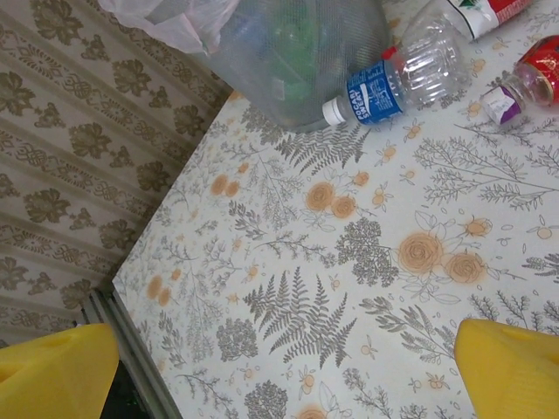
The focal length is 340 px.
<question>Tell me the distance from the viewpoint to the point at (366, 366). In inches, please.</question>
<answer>12.1 in</answer>
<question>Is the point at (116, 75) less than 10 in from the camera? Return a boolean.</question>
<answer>false</answer>
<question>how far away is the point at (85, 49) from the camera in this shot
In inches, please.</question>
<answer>22.7 in</answer>
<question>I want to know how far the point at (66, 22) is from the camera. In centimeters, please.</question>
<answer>55.0 cm</answer>
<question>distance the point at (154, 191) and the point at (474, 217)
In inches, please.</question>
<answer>24.2 in</answer>
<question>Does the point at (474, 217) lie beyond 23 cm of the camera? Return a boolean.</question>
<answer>true</answer>
